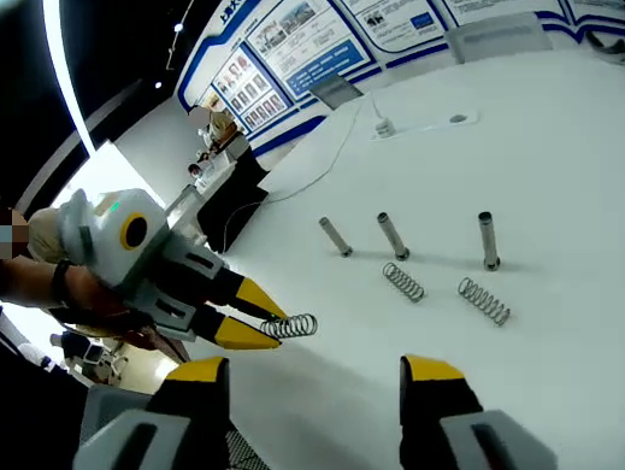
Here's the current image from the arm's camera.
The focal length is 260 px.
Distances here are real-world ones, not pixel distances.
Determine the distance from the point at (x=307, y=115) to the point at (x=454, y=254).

~295.4 cm

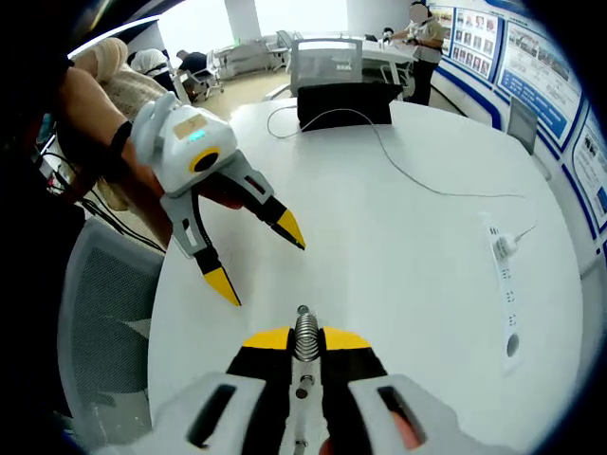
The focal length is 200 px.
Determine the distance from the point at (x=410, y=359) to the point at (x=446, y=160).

~39.1 cm

